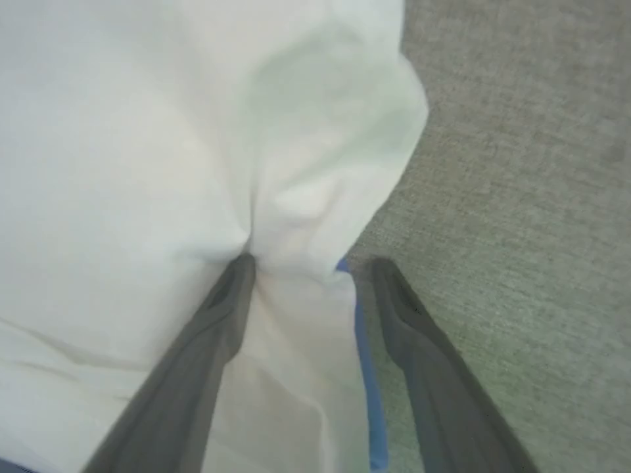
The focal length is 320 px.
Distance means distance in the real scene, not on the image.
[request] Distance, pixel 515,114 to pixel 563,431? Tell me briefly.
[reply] Somewhere around 3.4 in.
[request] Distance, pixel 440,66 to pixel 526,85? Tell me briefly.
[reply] Somewhere around 0.8 in.
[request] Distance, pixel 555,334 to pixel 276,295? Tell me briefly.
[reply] Somewhere around 3.0 in.
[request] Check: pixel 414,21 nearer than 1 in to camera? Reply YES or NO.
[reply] NO
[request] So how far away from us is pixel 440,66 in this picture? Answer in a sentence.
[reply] I'd say 3.2 in.
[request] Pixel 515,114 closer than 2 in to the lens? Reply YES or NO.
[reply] NO
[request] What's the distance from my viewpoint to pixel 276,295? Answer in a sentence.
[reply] It's 3.9 in away.
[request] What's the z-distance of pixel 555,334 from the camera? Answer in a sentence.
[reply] Pixel 555,334 sits about 3.4 in away.
